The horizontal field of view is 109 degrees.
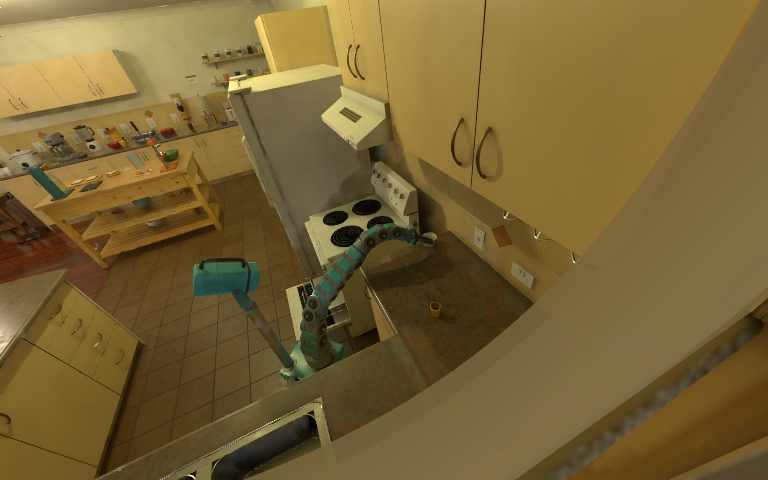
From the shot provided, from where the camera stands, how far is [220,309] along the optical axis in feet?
8.561

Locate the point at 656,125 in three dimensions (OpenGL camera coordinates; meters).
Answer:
(0.364, 0.153, -0.368)

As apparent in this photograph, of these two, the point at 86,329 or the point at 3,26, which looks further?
the point at 3,26

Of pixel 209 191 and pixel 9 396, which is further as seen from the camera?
pixel 209 191

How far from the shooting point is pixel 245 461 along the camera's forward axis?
95.6 centimetres

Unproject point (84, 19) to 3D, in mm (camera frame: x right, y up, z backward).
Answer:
(-4056, 2986, -3726)

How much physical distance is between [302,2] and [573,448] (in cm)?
387.1

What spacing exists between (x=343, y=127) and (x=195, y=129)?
15.223 feet

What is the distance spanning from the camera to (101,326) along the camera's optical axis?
79.30 inches

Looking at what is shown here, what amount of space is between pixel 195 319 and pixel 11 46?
4.679 meters

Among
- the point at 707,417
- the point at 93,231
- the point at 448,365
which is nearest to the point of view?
the point at 707,417

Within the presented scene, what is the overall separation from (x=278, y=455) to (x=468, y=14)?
4.793ft

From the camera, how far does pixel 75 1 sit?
3.330 metres

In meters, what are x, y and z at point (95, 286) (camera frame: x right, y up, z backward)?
(-3.274, -0.528, -3.123)

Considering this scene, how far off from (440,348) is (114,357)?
2.435 meters

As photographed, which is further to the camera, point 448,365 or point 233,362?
point 233,362

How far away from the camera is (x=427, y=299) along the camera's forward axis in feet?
4.201

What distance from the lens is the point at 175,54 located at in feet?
14.054

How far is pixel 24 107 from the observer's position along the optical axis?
374.6 centimetres

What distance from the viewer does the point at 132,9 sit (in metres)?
3.821

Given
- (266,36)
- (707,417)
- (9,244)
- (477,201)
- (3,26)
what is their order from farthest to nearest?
(9,244) → (3,26) → (266,36) → (477,201) → (707,417)

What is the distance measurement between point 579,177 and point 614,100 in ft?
0.419

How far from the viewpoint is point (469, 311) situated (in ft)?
3.943
